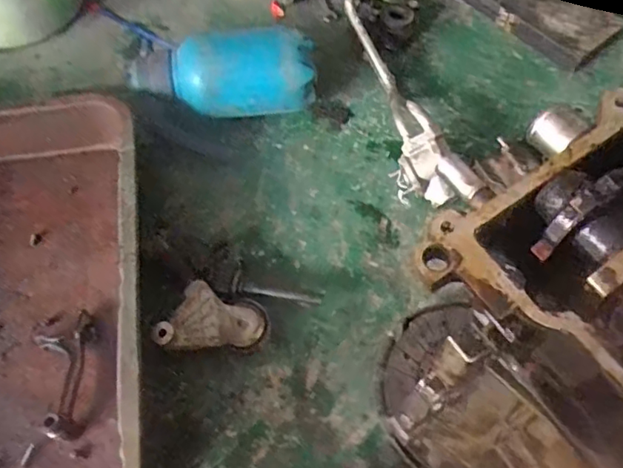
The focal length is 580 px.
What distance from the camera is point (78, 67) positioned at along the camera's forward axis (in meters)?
1.112

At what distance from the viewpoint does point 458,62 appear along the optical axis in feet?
3.392

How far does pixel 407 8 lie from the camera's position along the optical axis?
1039 millimetres

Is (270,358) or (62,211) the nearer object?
(270,358)

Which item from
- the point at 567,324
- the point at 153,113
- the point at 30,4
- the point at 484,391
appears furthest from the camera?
the point at 30,4

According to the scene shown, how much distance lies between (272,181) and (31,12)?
539 mm

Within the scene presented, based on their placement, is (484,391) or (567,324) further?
(484,391)

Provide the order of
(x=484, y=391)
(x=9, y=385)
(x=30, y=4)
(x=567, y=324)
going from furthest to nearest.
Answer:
(x=30, y=4) → (x=9, y=385) → (x=484, y=391) → (x=567, y=324)

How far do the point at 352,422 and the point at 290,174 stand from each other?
0.403 m

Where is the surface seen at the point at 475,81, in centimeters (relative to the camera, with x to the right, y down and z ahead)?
(28.9, -26.8, 102.1)

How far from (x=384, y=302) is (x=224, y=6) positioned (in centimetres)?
73.7

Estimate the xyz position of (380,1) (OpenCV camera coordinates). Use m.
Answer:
(0.122, -0.409, 1.024)

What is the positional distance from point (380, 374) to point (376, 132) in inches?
16.60

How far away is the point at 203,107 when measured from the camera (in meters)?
0.920

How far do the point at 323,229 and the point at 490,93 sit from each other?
0.396 m

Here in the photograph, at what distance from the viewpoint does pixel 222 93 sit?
933 millimetres

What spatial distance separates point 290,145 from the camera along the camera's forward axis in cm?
96.4

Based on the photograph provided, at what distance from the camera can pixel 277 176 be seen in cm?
93.6

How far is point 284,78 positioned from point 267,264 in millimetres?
338

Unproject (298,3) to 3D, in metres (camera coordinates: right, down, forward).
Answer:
(-0.024, -0.432, 1.087)

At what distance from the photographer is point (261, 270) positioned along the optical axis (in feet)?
2.699

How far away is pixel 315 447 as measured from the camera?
2.367 ft

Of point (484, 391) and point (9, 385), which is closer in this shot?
point (484, 391)
